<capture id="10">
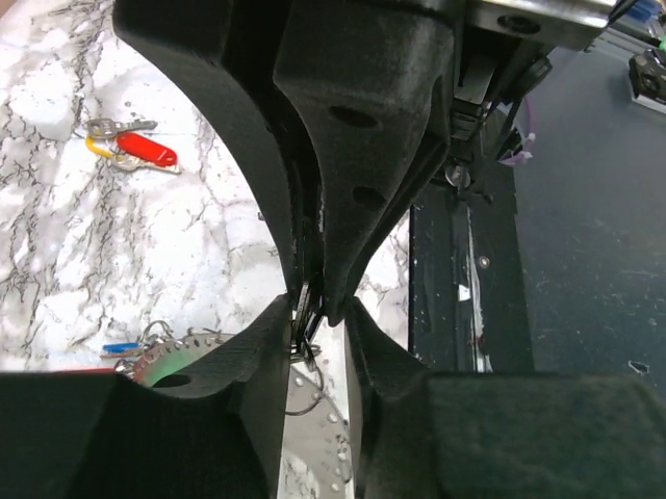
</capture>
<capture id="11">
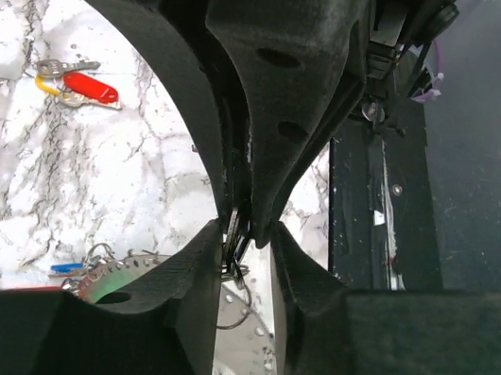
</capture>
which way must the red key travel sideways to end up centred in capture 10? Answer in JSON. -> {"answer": "right"}
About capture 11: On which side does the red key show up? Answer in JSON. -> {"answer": "left"}
